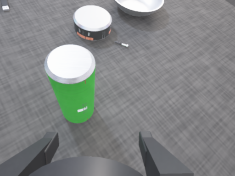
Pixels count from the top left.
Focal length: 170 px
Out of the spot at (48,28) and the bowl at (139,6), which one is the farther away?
the bowl at (139,6)
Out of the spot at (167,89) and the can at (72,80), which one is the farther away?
the spot at (167,89)
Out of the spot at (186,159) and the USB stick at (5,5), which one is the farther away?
the USB stick at (5,5)
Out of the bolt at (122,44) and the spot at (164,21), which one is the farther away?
the spot at (164,21)
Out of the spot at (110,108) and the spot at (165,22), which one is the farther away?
the spot at (165,22)
